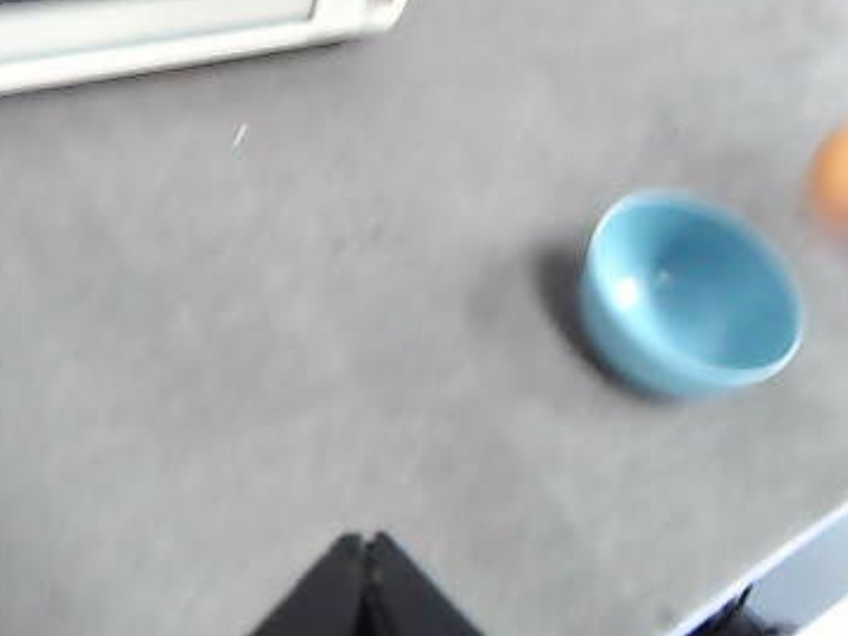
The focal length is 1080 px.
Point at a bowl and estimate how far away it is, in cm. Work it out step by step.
Location: (694, 291)
Edge pixels: (575, 306), (791, 282)
Size in the image = √((791 - 575)² + (306 - 282)²) = 217 px
Physical size ≈ 12.0 cm
Depth = focal length · physical size / size in the image = 1080 · 12.0 / 217 = 59.7 cm
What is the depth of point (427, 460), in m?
0.523
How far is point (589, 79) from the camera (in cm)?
72.3
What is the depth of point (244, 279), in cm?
54.9
